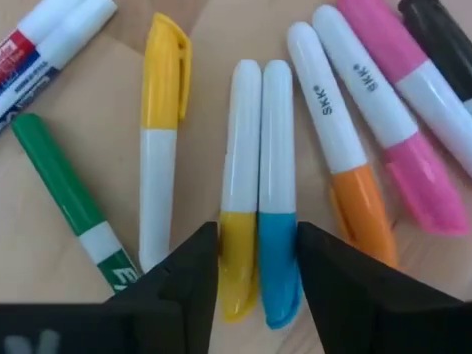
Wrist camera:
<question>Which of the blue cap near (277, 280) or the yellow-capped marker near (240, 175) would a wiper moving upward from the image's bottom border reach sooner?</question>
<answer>The blue cap</answer>
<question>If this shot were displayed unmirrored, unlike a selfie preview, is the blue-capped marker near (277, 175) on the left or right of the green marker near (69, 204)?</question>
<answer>Right</answer>
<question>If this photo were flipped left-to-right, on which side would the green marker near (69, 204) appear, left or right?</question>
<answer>Right</answer>
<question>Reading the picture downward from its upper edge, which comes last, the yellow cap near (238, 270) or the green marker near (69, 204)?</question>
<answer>The yellow cap</answer>
